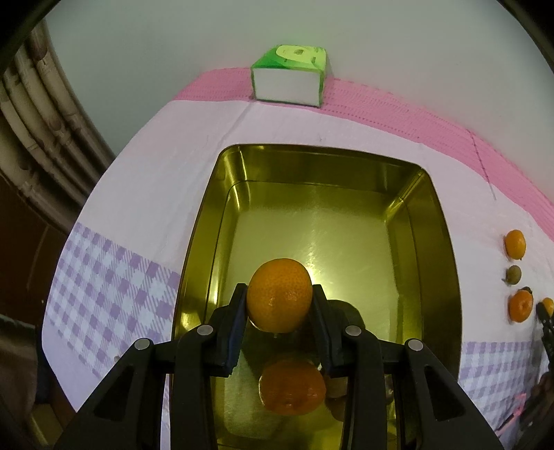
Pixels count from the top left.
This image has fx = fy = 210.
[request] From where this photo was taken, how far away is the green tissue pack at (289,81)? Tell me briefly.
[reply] Somewhere near 8.9in.
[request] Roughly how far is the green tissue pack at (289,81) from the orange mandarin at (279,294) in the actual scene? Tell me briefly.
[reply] About 10.4in apart.
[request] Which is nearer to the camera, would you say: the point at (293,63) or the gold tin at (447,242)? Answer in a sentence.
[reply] It's the gold tin at (447,242).
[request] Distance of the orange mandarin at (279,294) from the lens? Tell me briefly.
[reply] About 3.8in.
